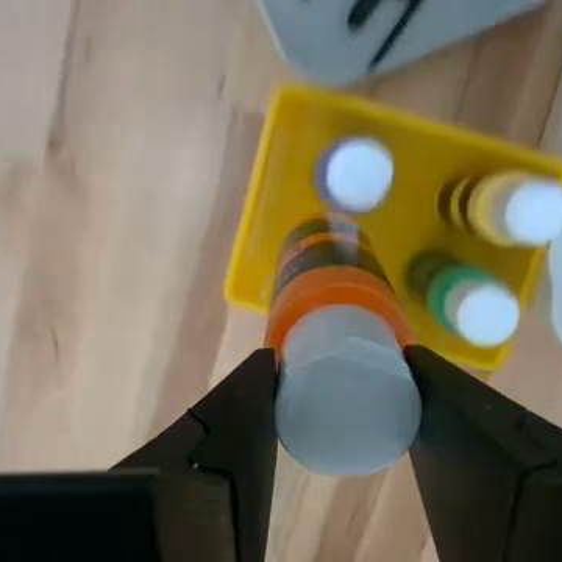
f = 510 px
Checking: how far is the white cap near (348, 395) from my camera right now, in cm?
Approx. 8.6 centimeters.

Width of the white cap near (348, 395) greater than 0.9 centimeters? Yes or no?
Yes.

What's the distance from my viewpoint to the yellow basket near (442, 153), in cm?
Approx. 27.2 centimeters.

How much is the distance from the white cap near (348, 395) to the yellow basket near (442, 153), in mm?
Approx. 218 millimeters.

